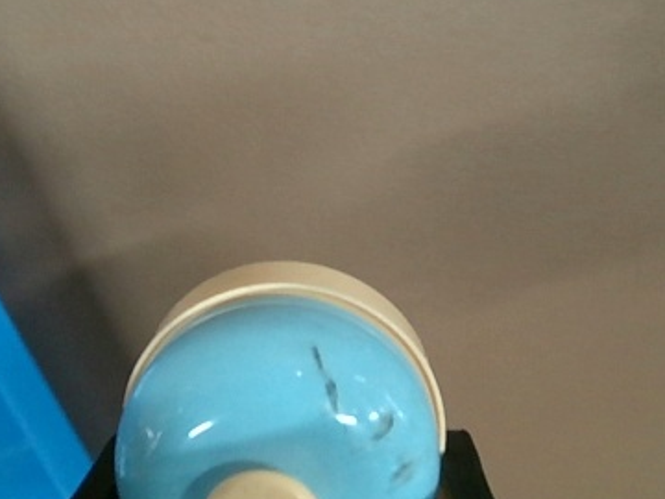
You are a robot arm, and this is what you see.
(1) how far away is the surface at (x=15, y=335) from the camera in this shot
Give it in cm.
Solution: About 22.1 cm
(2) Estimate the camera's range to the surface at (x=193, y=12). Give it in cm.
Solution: About 22.3 cm
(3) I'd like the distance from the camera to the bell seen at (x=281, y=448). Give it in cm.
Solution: About 11.6 cm
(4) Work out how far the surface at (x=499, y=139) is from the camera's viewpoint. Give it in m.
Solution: About 0.252 m
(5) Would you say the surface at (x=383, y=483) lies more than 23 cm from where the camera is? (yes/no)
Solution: No
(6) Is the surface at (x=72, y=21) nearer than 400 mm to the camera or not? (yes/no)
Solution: Yes
